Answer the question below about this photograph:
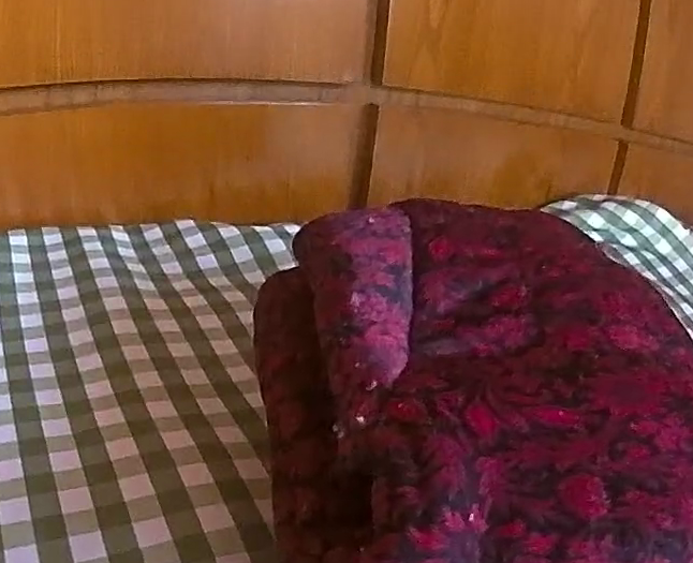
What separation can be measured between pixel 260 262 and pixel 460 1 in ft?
1.16

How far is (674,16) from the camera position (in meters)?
0.77

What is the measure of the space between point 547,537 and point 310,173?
52.0 cm

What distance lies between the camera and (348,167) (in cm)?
65.9

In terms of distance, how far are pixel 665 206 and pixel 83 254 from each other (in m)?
0.81

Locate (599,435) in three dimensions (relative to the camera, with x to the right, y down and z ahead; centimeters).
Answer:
(8.1, 4.4, 19.4)

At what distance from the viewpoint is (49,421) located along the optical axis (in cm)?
31.4

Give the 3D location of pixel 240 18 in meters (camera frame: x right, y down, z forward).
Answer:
(-0.081, -0.235, 0.551)

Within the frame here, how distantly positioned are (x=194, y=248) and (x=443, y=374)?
0.36m

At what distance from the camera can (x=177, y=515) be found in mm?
272

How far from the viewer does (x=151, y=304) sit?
44.9 centimetres

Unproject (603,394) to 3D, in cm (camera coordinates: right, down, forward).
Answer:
(8.9, 3.4, 21.3)

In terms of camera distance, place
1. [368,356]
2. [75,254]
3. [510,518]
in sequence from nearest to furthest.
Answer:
[510,518] → [368,356] → [75,254]

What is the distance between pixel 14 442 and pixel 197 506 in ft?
0.34

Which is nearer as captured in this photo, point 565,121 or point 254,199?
point 254,199

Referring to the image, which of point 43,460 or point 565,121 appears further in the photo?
point 565,121

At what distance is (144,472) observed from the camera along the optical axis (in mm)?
292

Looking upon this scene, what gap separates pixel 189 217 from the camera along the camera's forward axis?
0.61 m

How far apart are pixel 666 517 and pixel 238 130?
50.8 centimetres

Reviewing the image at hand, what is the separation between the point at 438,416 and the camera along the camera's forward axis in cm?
18.0

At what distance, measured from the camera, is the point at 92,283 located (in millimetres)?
459

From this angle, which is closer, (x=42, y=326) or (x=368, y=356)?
(x=368, y=356)

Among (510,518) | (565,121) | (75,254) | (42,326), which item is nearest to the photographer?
(510,518)
